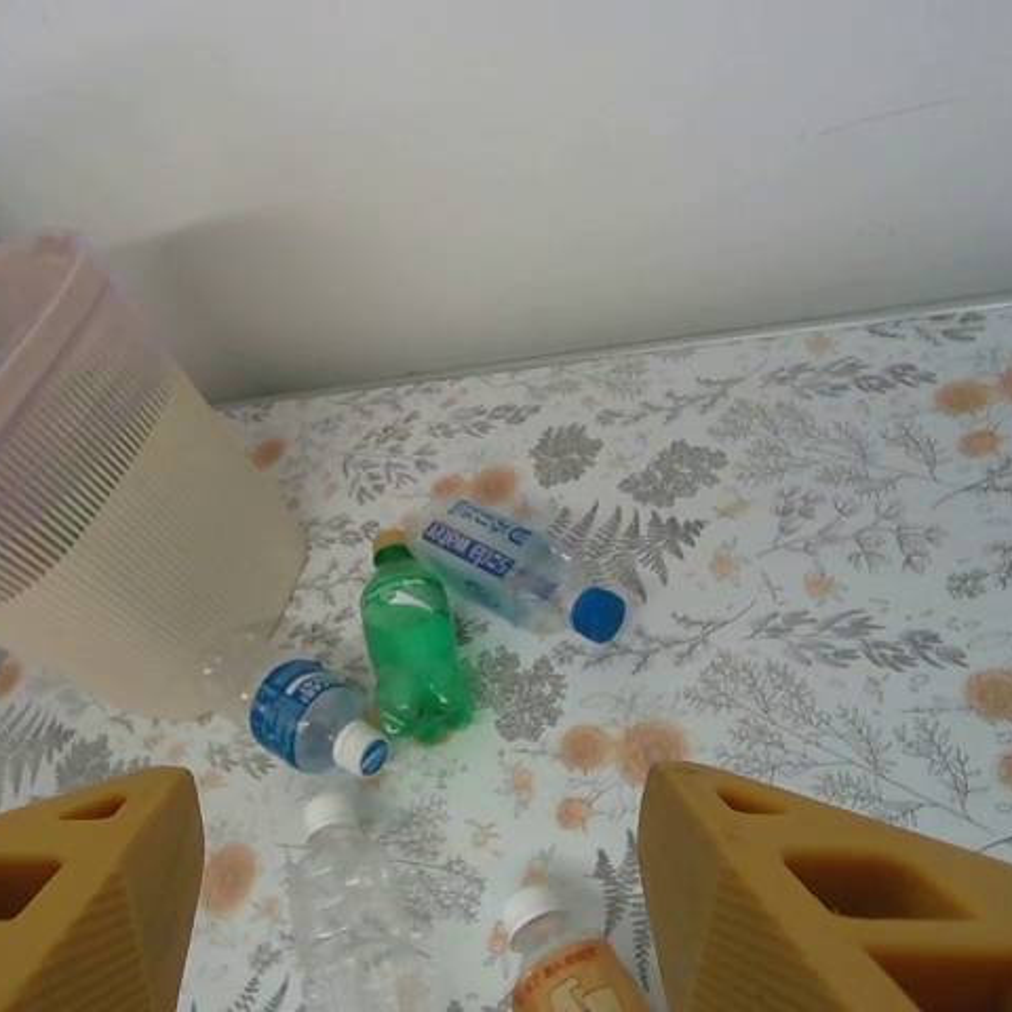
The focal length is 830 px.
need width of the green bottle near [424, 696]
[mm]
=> roughly 61 millimeters
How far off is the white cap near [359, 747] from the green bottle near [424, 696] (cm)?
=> roughly 5.2 centimeters
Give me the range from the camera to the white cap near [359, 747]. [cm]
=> roughly 51.3 centimeters
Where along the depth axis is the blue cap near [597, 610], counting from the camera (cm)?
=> roughly 50.4 centimeters
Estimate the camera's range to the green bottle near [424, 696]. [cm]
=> roughly 50.7 centimeters
